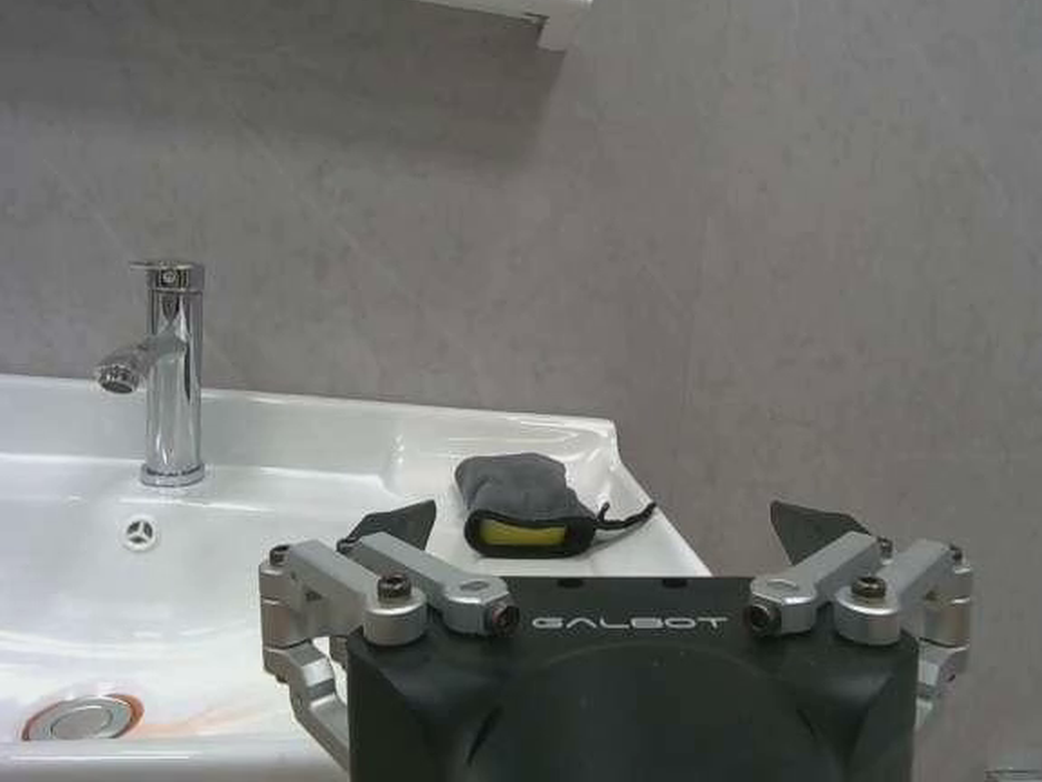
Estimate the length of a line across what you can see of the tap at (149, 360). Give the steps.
Real size ≈ 19.3 cm
Edges: (149, 261), (149, 484)
Size in pixels = 484 - 261 = 223 px
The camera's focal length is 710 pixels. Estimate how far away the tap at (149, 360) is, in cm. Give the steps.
Depth = focal length * real size / size in pixels = 710 * 19.3 / 223 = 61.4 cm
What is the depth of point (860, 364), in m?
0.80
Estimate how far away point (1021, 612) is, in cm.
86.9
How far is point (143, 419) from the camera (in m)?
0.65
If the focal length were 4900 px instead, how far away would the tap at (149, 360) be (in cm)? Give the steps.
Depth = focal length * real size / size in pixels = 4900 * 19.3 / 223 = 424.1 cm
